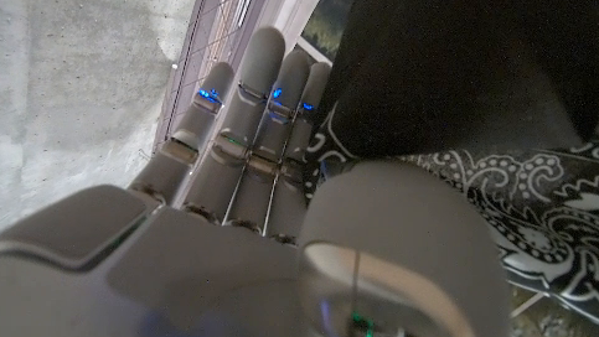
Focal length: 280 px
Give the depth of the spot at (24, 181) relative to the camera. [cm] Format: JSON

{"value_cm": 58}

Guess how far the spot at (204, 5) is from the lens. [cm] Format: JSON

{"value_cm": 47}

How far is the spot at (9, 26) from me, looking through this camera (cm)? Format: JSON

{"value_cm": 37}

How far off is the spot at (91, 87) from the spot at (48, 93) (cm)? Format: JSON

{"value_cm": 8}

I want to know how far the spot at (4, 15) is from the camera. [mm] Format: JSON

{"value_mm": 355}

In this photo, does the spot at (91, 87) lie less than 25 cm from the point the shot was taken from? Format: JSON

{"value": false}

